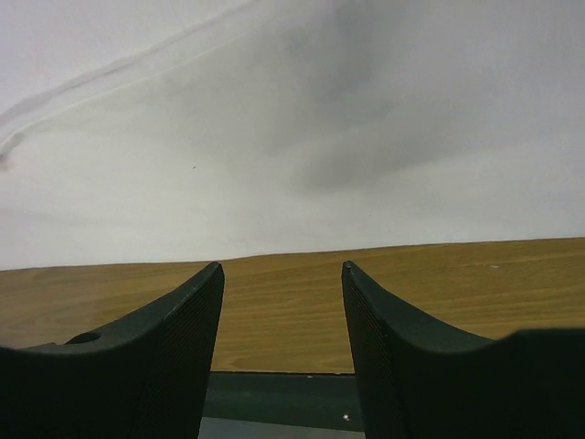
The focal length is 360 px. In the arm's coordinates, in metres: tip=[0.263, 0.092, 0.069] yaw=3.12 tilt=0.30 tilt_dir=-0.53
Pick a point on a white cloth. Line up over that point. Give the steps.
White cloth: pixel (320, 125)
Where the gripper would land: (310, 189)
Error right in the image ≈ 0.004 m
Error up in the image ≈ 0.037 m
Image right, in the arm's axes = (cos(yaw), sin(yaw)) = (cos(3.12), sin(3.12)) = (-1.000, 0.022)
Image up, in the arm's axes = (-sin(yaw), cos(yaw)) = (-0.022, -1.000)
Move = error right × image right + error up × image up = 0.004 × (-1.000, 0.022) + 0.037 × (-0.022, -1.000) = (-0.005, -0.037) m
Target = tip + move = (0.263, 0.092) + (-0.005, -0.037) = (0.258, 0.055) m
Length of the move = √((-0.005)² + (-0.037)²) = 0.037 m
Lined up already (within 0.02 m)? 0.037 ≥ 0.02, so no
